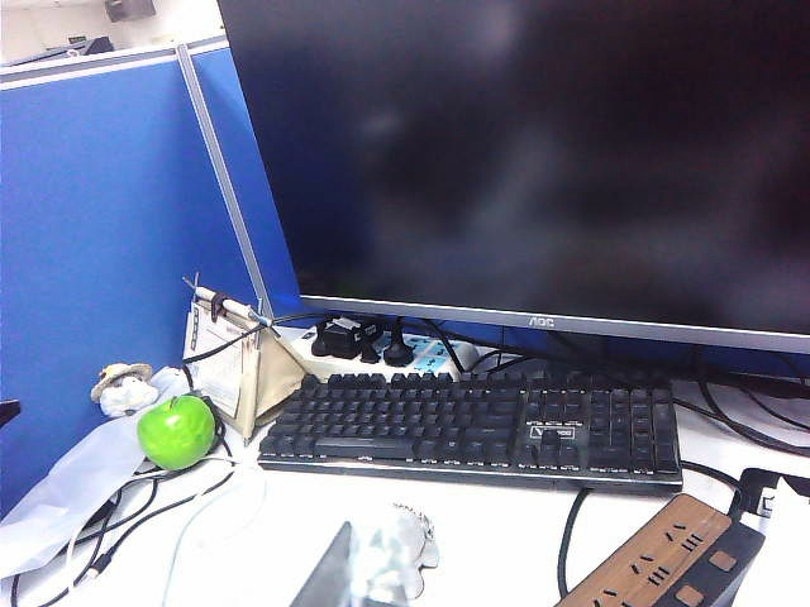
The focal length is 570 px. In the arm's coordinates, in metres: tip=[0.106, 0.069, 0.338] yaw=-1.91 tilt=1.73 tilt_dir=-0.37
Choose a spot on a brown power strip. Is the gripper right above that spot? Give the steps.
Brown power strip: at (665, 562)
Spot straight below the gripper: below the image
Error right in the image: about 0.138 m
Error up in the image: about 0.243 m
Image right, in the arm's axes = (cos(yaw), sin(yaw)) = (cos(-1.91), sin(-1.91)) = (-0.333, -0.943)
Image up, in the arm's axes = (-sin(yaw), cos(yaw)) = (0.943, -0.333)
Move = error right * image right + error up * image up = 0.138 * (-0.333, -0.943) + 0.243 * (0.943, -0.333) = (0.183, -0.211) m
New position = tip + move = (0.106, 0.069) + (0.183, -0.211) = (0.289, -0.142) m
Length of the move = sqrt(0.183^2 + (-0.211)^2) = 0.279 m
Lined up (within 0.02 m)? 0.279 >= 0.02, so no
